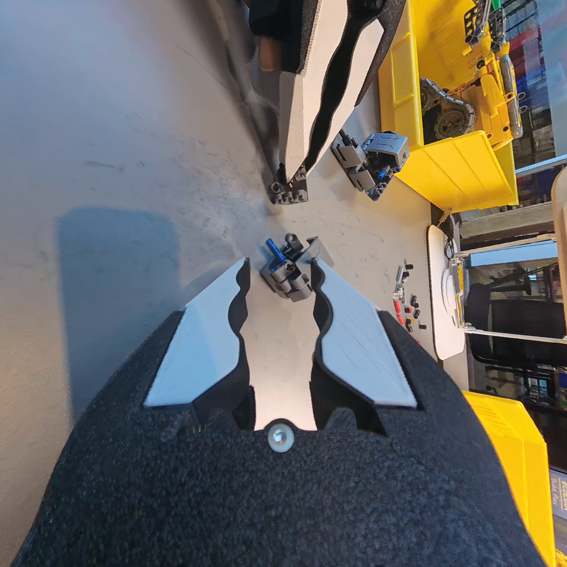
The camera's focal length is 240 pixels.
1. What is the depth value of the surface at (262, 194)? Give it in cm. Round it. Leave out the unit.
18
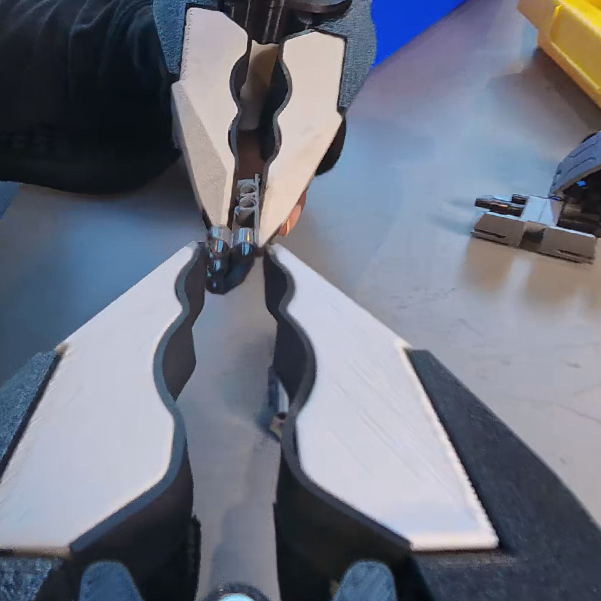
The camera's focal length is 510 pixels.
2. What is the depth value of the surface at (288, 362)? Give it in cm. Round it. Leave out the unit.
11
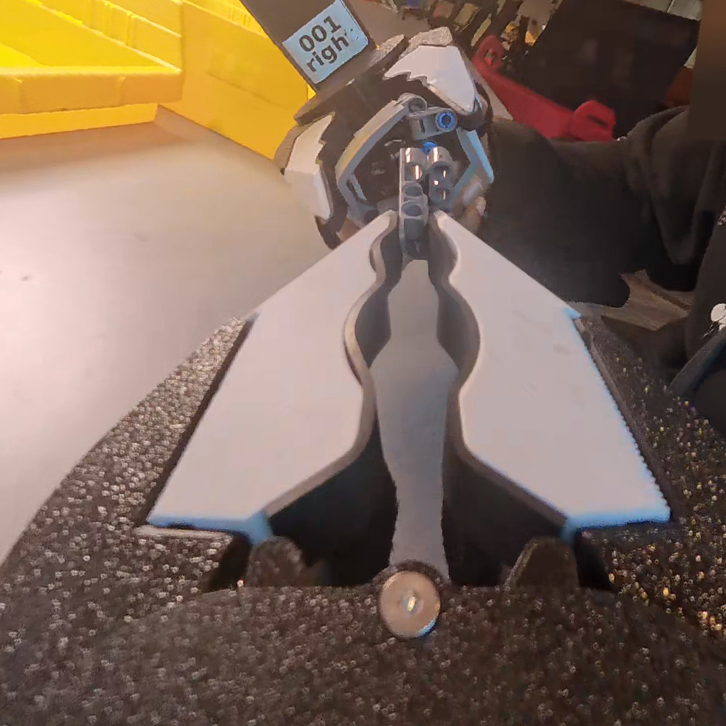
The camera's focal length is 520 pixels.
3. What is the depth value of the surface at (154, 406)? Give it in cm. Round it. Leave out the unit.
9
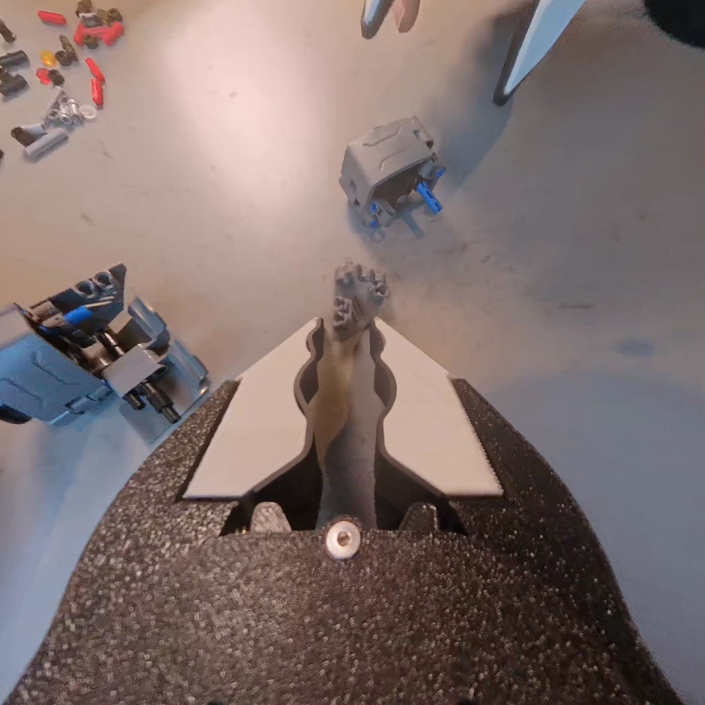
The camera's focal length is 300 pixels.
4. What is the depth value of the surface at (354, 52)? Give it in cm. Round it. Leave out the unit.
19
